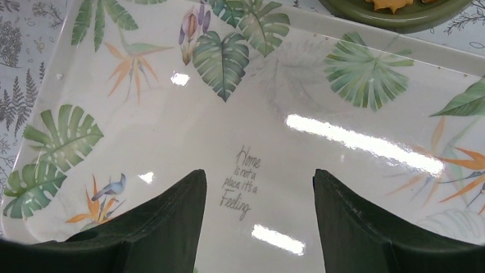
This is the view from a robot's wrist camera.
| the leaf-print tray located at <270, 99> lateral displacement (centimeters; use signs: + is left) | -0.8 |
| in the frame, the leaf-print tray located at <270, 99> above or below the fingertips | above |
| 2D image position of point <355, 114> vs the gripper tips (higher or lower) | higher |
